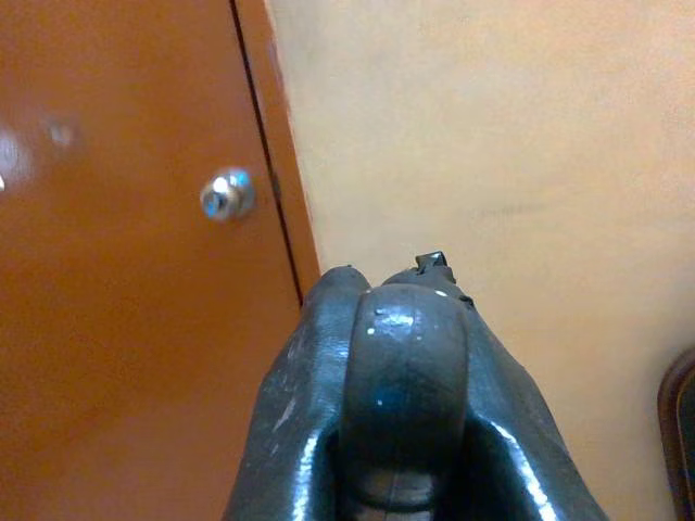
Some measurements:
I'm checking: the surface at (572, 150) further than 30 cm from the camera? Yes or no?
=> Yes
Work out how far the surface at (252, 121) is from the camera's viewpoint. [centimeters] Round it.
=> The distance between the lens and the surface at (252, 121) is 52 cm.
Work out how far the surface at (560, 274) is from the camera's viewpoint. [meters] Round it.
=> Along the camera's viewing axis, the surface at (560, 274) is 0.54 m out.
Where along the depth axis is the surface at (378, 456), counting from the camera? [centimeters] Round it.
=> From the lens, the surface at (378, 456) is about 6 cm away.
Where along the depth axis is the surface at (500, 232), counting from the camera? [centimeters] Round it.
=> Looking through the camera, the surface at (500, 232) is about 53 cm away.
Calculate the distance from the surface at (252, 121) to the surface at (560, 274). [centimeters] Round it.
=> The actual distance between the surface at (252, 121) and the surface at (560, 274) is close to 42 cm.
